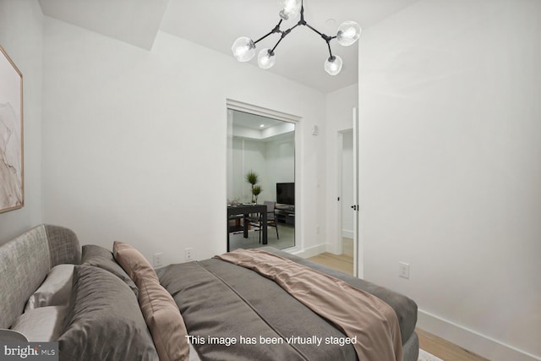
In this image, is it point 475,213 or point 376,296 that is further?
point 475,213

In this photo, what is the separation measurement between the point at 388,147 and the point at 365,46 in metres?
1.10

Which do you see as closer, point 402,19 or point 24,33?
point 24,33

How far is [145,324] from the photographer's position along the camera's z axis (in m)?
0.90

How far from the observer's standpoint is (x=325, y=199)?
4102 mm

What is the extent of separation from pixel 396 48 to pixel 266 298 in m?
2.40

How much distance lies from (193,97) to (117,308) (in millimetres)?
2308

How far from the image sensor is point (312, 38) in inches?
102

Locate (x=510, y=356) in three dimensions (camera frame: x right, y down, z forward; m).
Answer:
(1.61, 1.18, 1.58)

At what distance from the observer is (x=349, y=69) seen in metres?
3.27

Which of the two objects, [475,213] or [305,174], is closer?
[475,213]

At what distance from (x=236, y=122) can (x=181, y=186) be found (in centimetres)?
119

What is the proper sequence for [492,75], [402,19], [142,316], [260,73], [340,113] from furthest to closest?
[340,113], [260,73], [402,19], [492,75], [142,316]

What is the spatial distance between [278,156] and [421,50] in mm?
2207

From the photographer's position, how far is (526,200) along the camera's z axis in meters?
1.54

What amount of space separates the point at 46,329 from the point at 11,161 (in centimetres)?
93

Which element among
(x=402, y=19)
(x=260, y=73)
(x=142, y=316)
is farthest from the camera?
(x=260, y=73)

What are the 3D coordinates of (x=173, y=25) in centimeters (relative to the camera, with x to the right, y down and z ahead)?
(-98, -156, 237)

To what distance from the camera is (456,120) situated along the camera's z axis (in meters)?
1.83

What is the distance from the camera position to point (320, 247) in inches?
156

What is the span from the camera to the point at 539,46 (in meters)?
1.50

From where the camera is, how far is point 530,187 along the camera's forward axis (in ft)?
4.99

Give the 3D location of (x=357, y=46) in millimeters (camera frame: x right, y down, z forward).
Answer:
(990, -1521, 2658)
